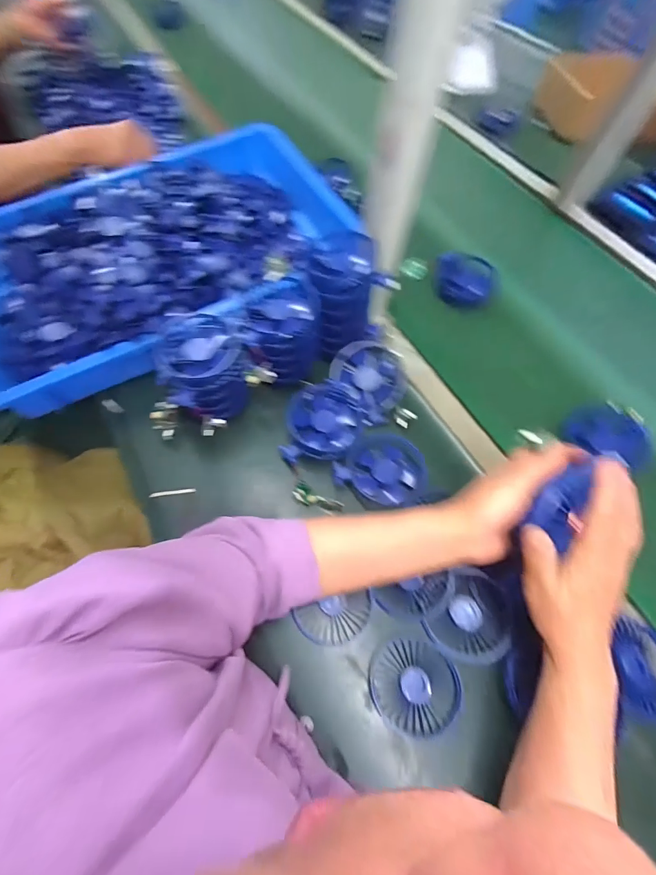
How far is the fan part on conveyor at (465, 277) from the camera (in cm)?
62.3
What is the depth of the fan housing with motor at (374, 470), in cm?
48.1
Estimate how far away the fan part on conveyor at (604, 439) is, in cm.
50.9
